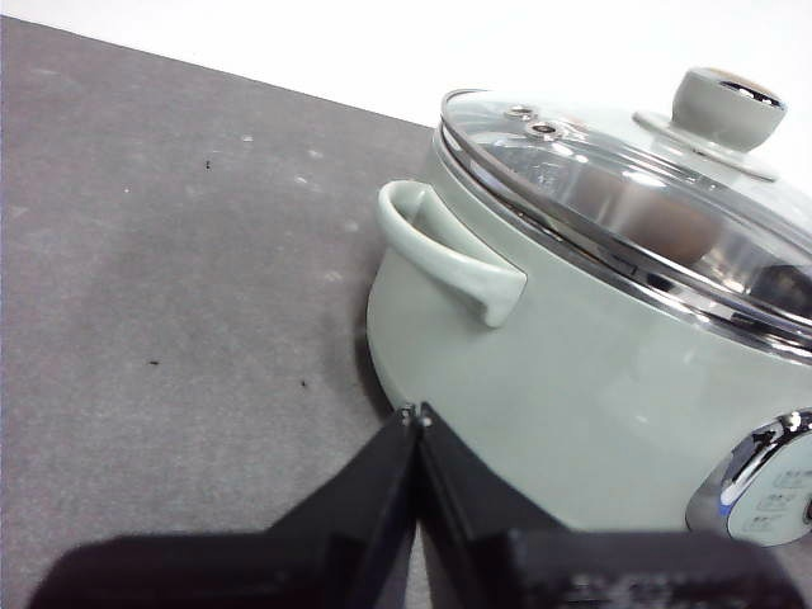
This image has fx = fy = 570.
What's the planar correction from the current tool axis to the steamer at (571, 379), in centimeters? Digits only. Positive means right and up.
(5.5, -2.5)
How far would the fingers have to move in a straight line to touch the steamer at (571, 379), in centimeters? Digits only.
9.1
